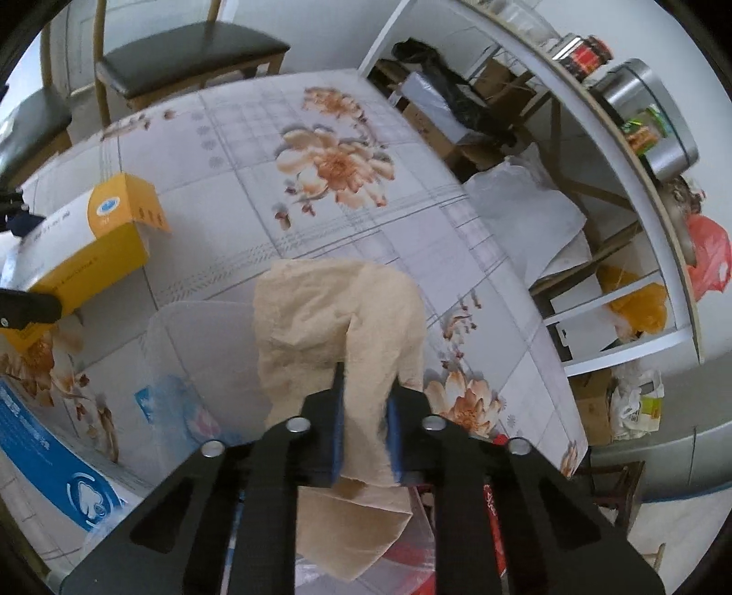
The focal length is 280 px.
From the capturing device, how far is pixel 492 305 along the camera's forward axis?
28.2cm

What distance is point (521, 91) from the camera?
0.93 m

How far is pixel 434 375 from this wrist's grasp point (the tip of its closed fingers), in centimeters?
11.0

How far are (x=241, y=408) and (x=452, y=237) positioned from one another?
258 millimetres

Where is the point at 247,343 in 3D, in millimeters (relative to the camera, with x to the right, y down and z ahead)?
(-73, 26, 166)

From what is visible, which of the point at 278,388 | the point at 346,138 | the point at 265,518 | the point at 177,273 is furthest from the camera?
the point at 346,138

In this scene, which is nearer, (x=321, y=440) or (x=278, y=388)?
(x=321, y=440)

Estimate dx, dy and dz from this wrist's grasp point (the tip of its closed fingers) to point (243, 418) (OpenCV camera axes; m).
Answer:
(-0.073, 0.034, 0.019)

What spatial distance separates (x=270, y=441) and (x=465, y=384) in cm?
20.3

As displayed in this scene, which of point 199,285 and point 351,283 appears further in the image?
point 199,285

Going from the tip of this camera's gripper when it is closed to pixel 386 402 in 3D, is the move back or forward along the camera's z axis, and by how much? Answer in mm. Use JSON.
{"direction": "back", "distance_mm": 34}

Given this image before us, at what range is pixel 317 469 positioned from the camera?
0.06 meters

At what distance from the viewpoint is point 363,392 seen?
0.316 feet

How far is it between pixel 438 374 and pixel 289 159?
0.23 meters

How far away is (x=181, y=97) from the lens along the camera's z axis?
0.660ft

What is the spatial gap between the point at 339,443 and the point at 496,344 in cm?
23.8

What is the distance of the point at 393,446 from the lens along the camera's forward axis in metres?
0.08

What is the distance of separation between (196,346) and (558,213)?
3.734 feet

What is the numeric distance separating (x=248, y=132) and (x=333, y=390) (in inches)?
10.03

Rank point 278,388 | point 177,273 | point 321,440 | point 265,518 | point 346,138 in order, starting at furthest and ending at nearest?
1. point 346,138
2. point 177,273
3. point 278,388
4. point 321,440
5. point 265,518

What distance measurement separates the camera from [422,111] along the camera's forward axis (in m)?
0.73

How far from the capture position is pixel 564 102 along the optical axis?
33.9cm

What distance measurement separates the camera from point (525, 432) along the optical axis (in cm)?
24.4

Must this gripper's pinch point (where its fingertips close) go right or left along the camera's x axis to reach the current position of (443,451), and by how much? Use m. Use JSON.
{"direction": "right", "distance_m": 0.020}

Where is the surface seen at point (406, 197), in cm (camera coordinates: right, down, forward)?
(4.6, -11.0, 28.2)

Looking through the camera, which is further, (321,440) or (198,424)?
(198,424)

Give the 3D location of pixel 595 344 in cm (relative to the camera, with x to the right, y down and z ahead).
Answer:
(114.4, 21.0, 102.0)
